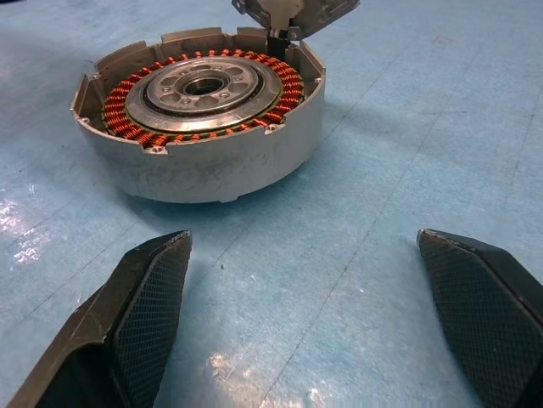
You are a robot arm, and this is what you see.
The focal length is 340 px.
What's the depth to point (x=462, y=361)?
(A) 1.6 inches
(B) 3.1 inches
-> B
Estimate depth: point (x=66, y=205).
(A) 5.4 inches
(B) 23.4 inches
(C) 48.7 inches
(D) 11.3 inches
-> A
the depth at point (x=223, y=228)?
(A) 9.8 inches
(B) 4.9 inches
-> B
which is nearer, point (x=500, y=76) or point (x=278, y=172)
(A) point (x=500, y=76)
(B) point (x=278, y=172)
-> B
If I'm looking through this camera, how far away is point (x=183, y=311)?
(A) 8.1 inches
(B) 2.0 inches
(C) 4.0 inches
-> C
Camera distance of point (x=168, y=245)?
(A) 4.8 inches
(B) 3.4 inches
-> B
